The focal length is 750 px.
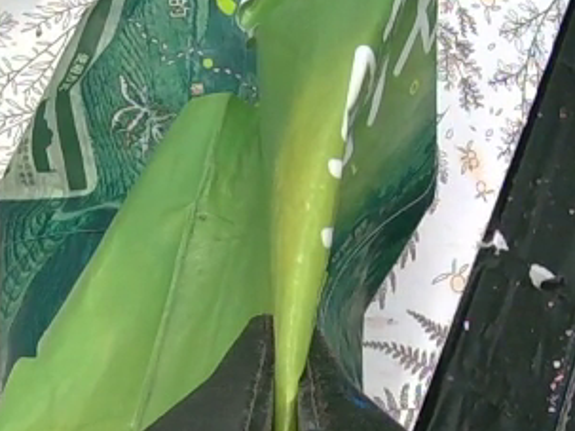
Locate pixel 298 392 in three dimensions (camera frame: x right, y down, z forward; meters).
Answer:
(0.002, 0.026, 0.108)

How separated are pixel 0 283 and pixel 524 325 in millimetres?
246

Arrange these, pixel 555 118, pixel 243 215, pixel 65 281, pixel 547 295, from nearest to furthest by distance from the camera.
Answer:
pixel 243 215, pixel 65 281, pixel 547 295, pixel 555 118

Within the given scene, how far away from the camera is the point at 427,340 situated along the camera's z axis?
33.5cm

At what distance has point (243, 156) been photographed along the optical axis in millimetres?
156

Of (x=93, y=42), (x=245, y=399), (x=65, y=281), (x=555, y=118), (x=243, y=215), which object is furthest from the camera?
(x=555, y=118)

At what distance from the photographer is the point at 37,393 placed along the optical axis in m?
0.155

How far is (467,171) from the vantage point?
36.8cm

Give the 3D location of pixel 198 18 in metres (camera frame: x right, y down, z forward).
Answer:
(-0.026, -0.057, 0.218)

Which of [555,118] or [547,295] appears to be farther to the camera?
[555,118]

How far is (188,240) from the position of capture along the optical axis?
6.00 inches

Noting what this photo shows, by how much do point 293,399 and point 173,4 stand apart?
0.144 m

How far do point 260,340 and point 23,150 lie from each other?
133 mm

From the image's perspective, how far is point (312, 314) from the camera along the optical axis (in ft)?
0.382

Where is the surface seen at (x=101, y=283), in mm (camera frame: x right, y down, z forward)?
(-39, 14, 157)

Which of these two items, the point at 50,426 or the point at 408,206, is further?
the point at 408,206

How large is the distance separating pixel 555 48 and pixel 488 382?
0.196 meters

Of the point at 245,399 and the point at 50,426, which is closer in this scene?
the point at 245,399

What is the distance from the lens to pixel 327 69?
0.140 meters

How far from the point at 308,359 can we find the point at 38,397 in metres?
0.069

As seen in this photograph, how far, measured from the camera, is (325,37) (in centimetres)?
14.5

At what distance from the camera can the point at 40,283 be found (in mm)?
206

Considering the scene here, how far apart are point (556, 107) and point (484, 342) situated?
14.0cm
